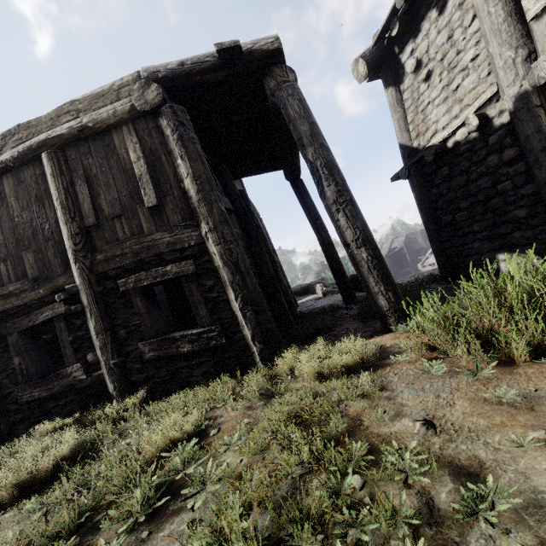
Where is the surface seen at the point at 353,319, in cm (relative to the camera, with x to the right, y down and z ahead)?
(167, 96, 566)

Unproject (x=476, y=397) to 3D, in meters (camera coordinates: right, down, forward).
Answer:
(1.41, 0.86, 1.89)

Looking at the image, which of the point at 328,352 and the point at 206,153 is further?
the point at 206,153

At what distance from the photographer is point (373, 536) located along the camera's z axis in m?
1.18

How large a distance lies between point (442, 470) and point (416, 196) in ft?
22.2

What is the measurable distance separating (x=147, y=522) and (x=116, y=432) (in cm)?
224

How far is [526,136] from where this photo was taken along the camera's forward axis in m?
4.29

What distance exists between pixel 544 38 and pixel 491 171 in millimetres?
1868

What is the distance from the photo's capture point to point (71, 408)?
4.63 meters

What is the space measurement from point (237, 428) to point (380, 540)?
1.56m

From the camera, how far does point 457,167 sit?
5.71m

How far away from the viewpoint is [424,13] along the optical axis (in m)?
5.61

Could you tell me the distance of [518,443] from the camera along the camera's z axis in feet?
4.48

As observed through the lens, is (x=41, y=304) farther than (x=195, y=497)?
Yes

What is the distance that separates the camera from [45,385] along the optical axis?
4664 millimetres

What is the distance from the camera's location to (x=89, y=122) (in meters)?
4.86

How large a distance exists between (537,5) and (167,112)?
5.71 metres

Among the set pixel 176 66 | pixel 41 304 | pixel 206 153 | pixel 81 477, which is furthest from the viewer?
pixel 206 153

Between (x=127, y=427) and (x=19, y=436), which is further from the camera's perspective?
(x=19, y=436)

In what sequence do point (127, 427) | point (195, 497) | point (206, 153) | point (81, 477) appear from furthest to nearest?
point (206, 153) → point (127, 427) → point (81, 477) → point (195, 497)

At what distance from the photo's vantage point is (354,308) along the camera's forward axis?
23.5ft

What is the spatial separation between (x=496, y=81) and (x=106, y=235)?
7129 mm

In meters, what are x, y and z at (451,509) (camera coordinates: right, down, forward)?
(0.77, 1.03, 1.18)
